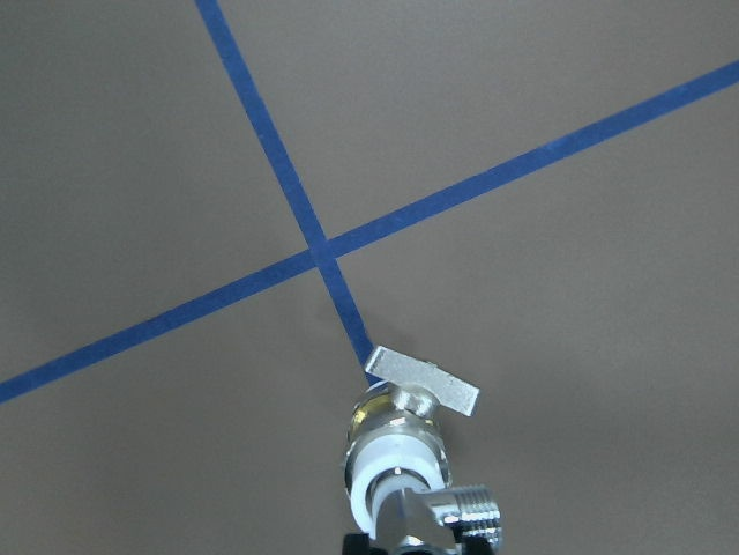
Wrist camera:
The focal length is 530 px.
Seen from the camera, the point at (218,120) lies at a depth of 26.2cm.
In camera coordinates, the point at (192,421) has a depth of 27.6cm.
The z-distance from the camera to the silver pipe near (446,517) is 15.3cm.
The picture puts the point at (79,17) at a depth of 25.9cm.
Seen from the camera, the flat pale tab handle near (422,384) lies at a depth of 21.8cm.
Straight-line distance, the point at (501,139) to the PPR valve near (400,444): 15.3cm.
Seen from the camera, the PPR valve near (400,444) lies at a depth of 19.4cm.
